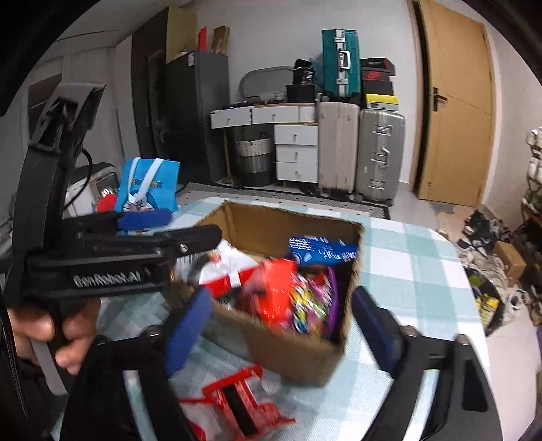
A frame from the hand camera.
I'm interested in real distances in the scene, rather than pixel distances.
Q1. How far is the spot at pixel (x=117, y=267) to the spot at pixel (x=359, y=375)?
A1. About 26.2cm.

Q2. Depth check: which is nearer the camera, the spot at pixel (x=350, y=337) or the spot at pixel (x=316, y=172)?
A2. That's the spot at pixel (x=350, y=337).

Q3. how far away is the spot at pixel (x=117, y=267) from the camera in this shot
A3. About 9.4cm.

Q4. The spot at pixel (x=286, y=213) or the spot at pixel (x=359, y=375), which one's closer?
A4. That would be the spot at pixel (x=359, y=375).

Q5. please estimate depth for the spot at pixel (x=239, y=320)
A5. It's about 15.8cm away.

